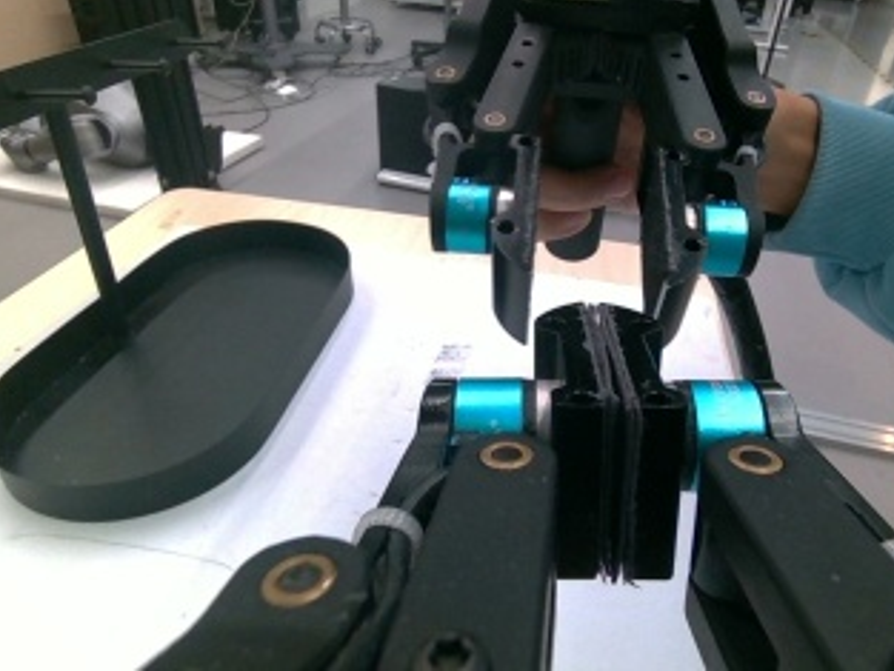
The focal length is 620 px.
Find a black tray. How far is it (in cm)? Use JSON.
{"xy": [138, 406], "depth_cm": 39.0}
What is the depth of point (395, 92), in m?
2.130
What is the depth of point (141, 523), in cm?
32.4
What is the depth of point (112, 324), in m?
0.435
